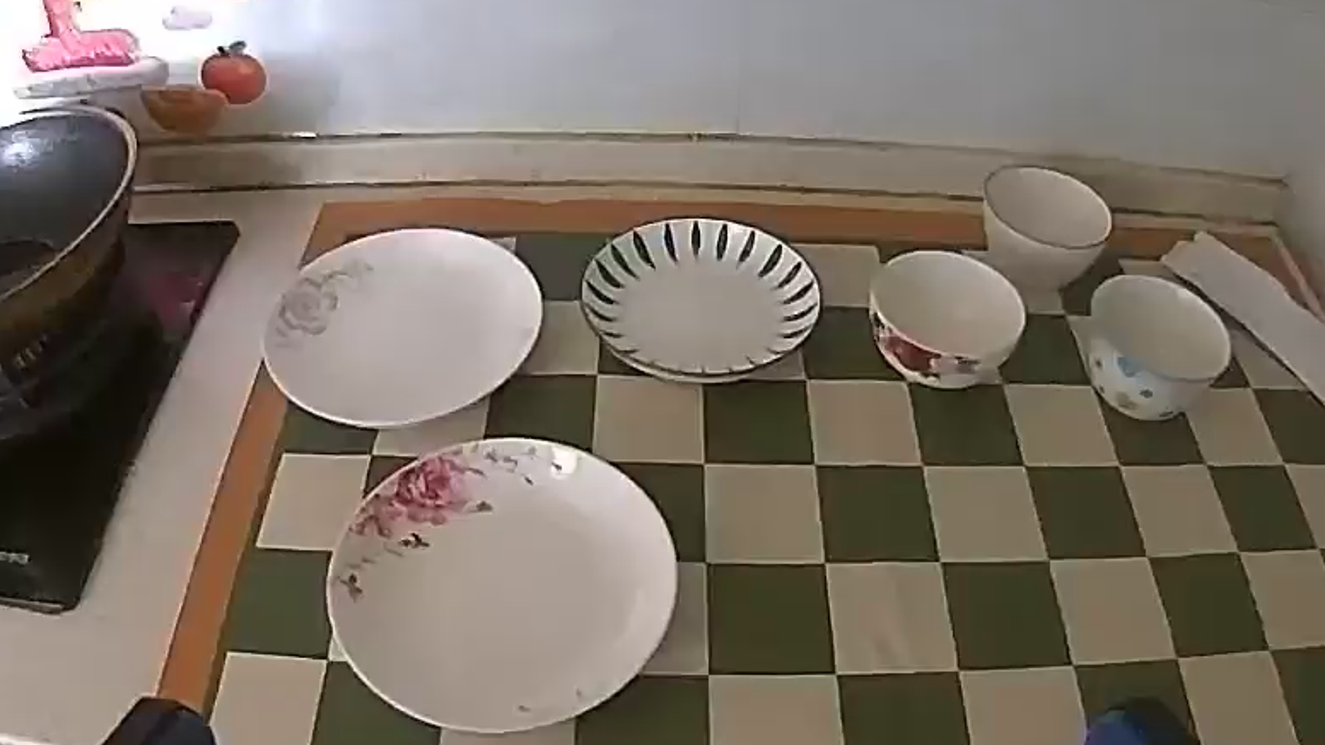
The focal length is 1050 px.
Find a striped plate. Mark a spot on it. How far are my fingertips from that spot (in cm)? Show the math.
Where the fingertips would meet: pixel (646, 670), depth ≈ 13.1 cm
Striped plate: pixel (702, 298), depth ≈ 82.5 cm
Ahead = object depth - fingertip depth = 82.5 - 13.1 = 69.4 cm
Right of the fingertips ≈ 4.3 cm
Down from the fingertips ≈ -11.2 cm
Distance = √(ahead² + right² + down²) = √(69.4² + 4.3² + (-11.2)²) = 70.4 cm
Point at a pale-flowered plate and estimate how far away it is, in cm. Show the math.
Position in the image: (403, 328)
Opposite edges: (265, 368), (539, 287)
Size in the image = √((539 - 265)² + (368 - 287)²) = 286 px
True size ≈ 21.6 cm
Distance from the camera = focal length × true size / size in the image = 1050 × 21.6 / 286 = 79.3 cm
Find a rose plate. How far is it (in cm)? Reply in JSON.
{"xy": [501, 583], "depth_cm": 64.0}
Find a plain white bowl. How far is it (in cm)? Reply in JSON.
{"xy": [1047, 226], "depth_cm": 85.2}
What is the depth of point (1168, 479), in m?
0.700
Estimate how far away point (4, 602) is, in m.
0.609
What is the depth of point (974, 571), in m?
0.650
